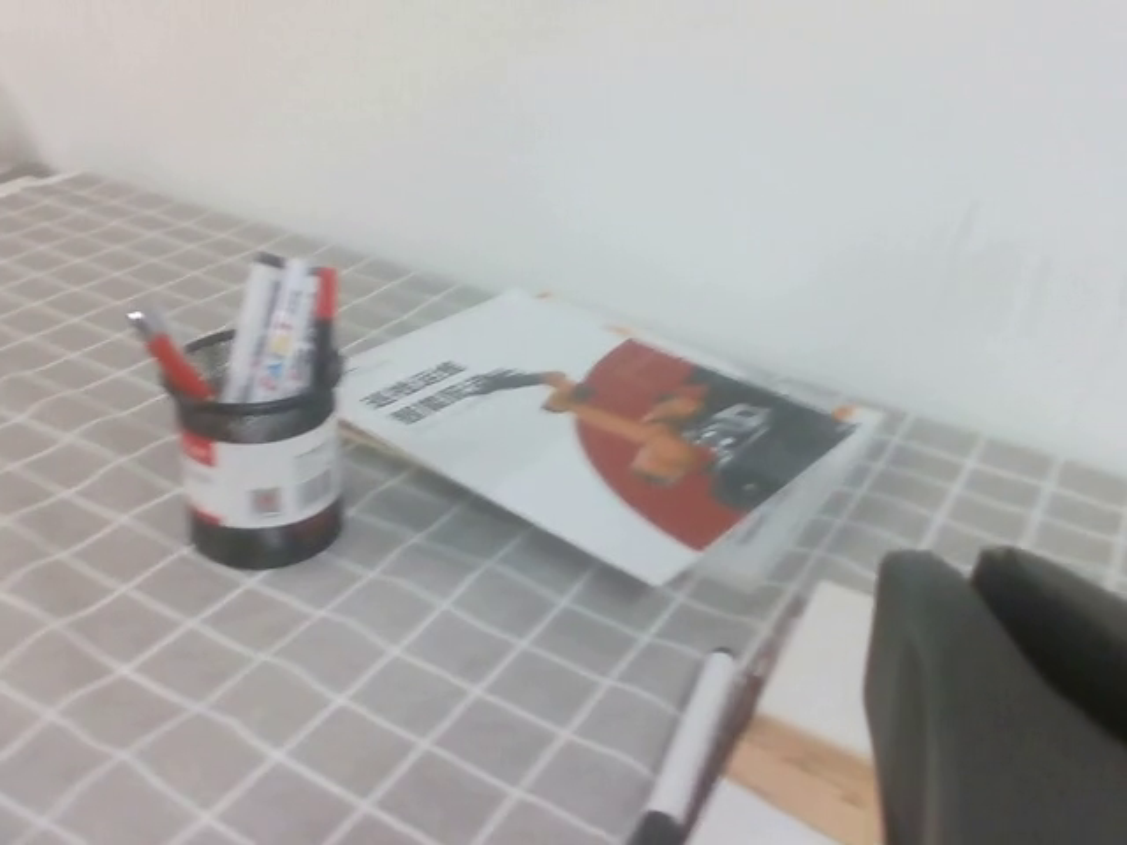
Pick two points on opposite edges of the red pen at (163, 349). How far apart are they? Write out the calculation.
Physical size ≈ 5.1 cm
Edge pixels: (137, 312), (198, 398)
Apparent size = √((198 − 137)² + (398 − 312)²) = 105 px
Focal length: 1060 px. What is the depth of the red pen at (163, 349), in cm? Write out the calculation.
Depth = focal length × physical size / apparent size = 1060 × 5.1 / 105 = 51.5 cm
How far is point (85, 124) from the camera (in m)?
1.147
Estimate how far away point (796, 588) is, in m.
0.573
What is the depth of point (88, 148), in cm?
116.3
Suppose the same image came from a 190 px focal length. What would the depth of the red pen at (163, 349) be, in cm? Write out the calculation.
Depth = focal length × physical size / apparent size = 190 × 5.1 / 105 = 9.2 cm
